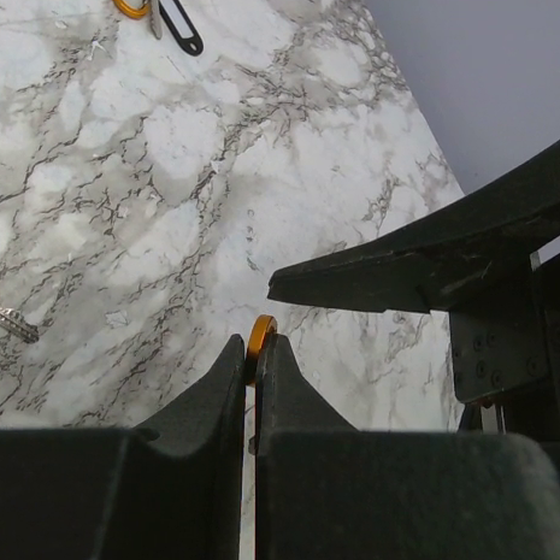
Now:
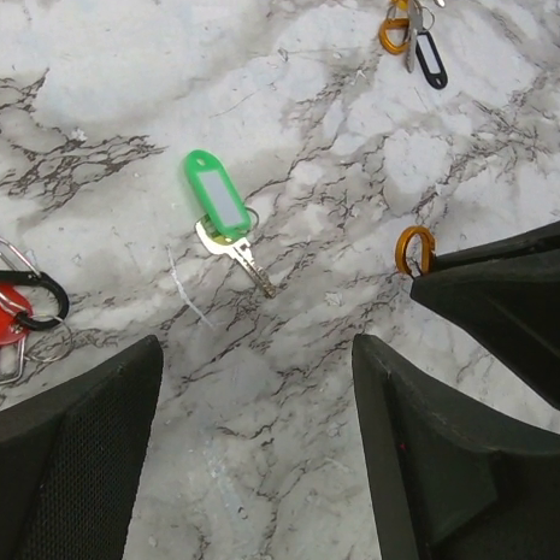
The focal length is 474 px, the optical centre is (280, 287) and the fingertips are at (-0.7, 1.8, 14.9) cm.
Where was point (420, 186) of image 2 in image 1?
[195, 167]
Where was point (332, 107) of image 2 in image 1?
[68, 91]
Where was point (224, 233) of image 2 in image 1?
out of view
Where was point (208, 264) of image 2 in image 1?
out of view
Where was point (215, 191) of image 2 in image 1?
out of view
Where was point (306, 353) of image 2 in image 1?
[96, 392]
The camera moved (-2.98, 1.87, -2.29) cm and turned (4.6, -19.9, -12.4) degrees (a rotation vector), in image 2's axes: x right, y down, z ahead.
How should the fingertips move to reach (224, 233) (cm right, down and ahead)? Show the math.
Same point in image 1: out of view, so can't triangulate
Estimated depth ≈ 22.1 cm
Right of the camera = (x - centre x) · depth / focal length = (224 - 280) · 22.1 / 474 = -2.6 cm
Down from the camera = (y - centre y) · depth / focal length = (233 - 287) · 22.1 / 474 = -2.5 cm
From the fingertips = (right, down, depth) - fingertips = (-2.6, -2.5, 22.1) - (-0.7, 1.8, 14.9) = (-1.9, -4.3, 7.2) cm
Would the fingertips close on that exact spot? no
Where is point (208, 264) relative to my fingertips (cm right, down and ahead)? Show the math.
Same point in image 1: out of view, so can't triangulate
Estimated depth ≈ 22.5 cm
Right of the camera = (x - centre x) · depth / focal length = (208 - 280) · 22.5 / 474 = -3.4 cm
Down from the camera = (y - centre y) · depth / focal length = (264 - 287) · 22.5 / 474 = -1.1 cm
From the fingertips = (right, down, depth) - fingertips = (-3.4, -1.1, 22.5) - (-0.7, 1.8, 14.9) = (-2.7, -2.9, 7.6) cm
Would the fingertips close on that exact spot? no
